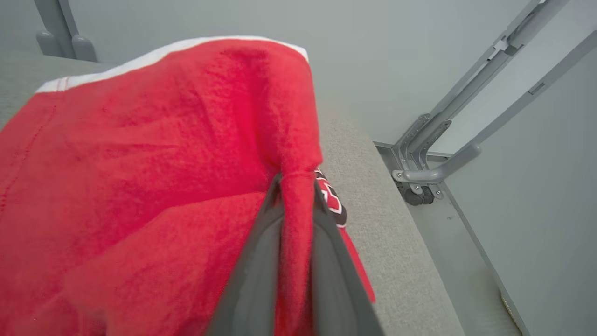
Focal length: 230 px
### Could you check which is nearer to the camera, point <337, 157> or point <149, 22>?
point <337, 157>

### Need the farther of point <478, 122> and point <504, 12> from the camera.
point <478, 122>

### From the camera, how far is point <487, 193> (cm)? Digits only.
65.9

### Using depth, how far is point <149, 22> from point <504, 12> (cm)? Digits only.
84.8

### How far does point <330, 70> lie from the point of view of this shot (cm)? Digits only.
62.4

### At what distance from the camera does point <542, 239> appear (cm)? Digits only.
51.5

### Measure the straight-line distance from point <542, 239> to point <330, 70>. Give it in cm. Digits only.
66.3

